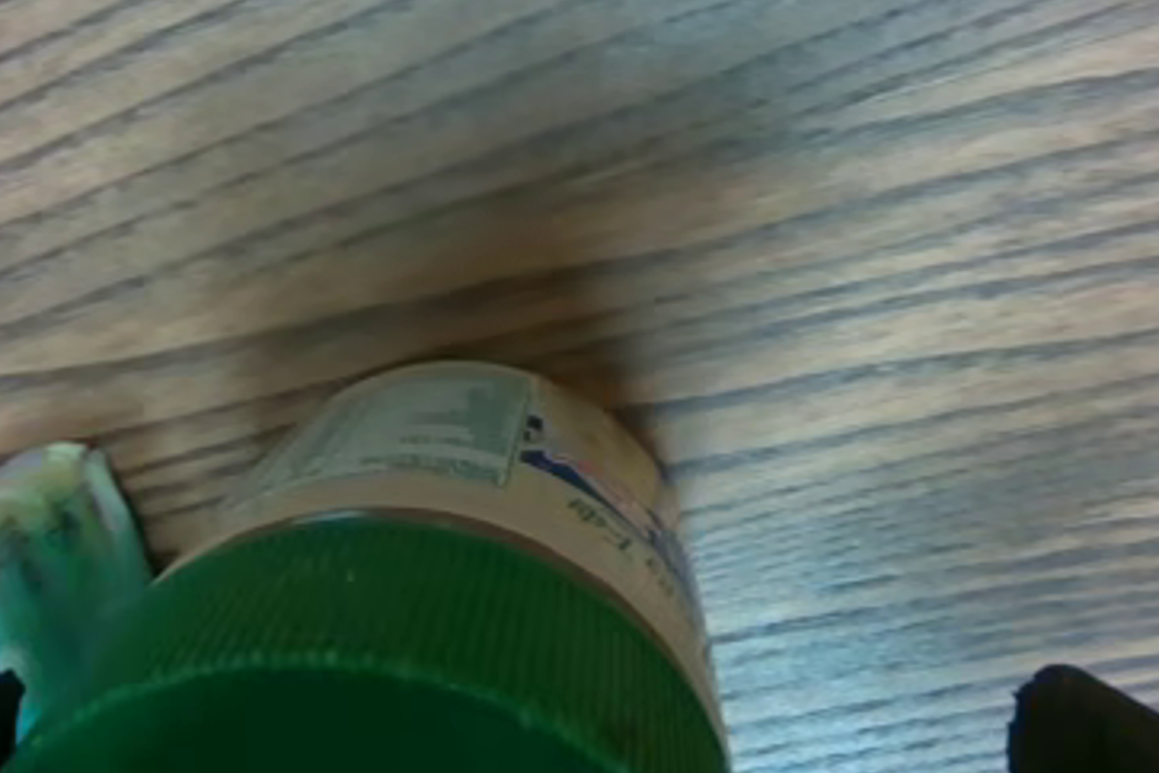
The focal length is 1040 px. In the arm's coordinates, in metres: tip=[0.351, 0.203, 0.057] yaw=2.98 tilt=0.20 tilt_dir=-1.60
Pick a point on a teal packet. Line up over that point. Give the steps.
Teal packet: at (1, 573)
Where the gripper would land: (541, 713)
Offset right in the picture ≈ -0.067 m
Offset up in the picture ≈ -0.002 m
Picture right, in the arm's axes = (cos(yaw), sin(yaw)) = (cos(2.98), sin(2.98)) = (-0.987, 0.161)
Picture up, in the arm's axes = (-sin(yaw), cos(yaw)) = (-0.161, -0.987)
Move = offset right × picture right + offset up × picture up = -0.067 × (-0.987, 0.161) + (-0.002) × (-0.161, -0.987) = (0.066, -0.009) m
Target = tip + move = (0.351, 0.203) + (0.066, -0.009) = (0.417, 0.194) m
Length of the move = √(0.066² + (-0.009)²) = 0.067 m
Lined up before the move (within 0.02 m)? 0.067 ≥ 0.02, so no
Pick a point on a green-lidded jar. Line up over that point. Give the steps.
Green-lidded jar: at (394, 720)
Where the gripper would land: (541, 713)
Offset right in the picture ≈ -0.009 m
Offset up in the picture ≈ 0.014 m
Picture right, in the arm's axes = (cos(yaw), sin(yaw)) = (cos(2.98), sin(2.98)) = (-0.987, 0.161)
Picture up, in the arm's axes = (-sin(yaw), cos(yaw)) = (-0.161, -0.987)
Move = offset right × picture right + offset up × picture up = -0.009 × (-0.987, 0.161) + 0.014 × (-0.161, -0.987) = (0.007, -0.015) m
Target = tip + move = (0.351, 0.203) + (0.007, -0.015) = (0.358, 0.188) m
Length of the move = √(0.007² + (-0.015)²) = 0.017 m
Lined up before the move (within 0.02 m)? 0.017 < 0.02, so yes
